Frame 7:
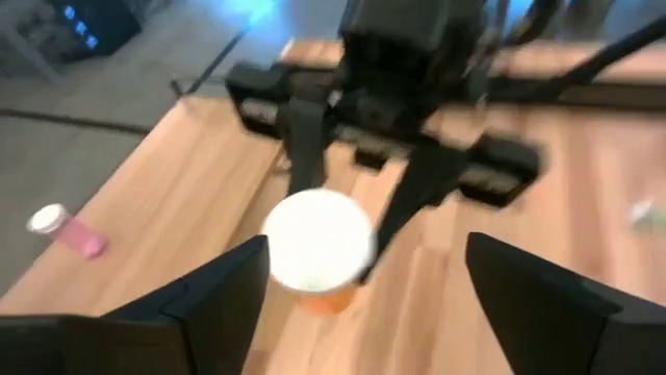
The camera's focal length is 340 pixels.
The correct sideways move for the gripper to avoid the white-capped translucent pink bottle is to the right.
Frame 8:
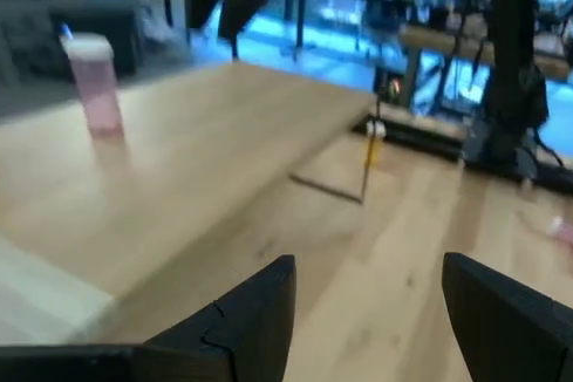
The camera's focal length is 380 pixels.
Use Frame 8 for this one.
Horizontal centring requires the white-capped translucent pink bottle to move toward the right.
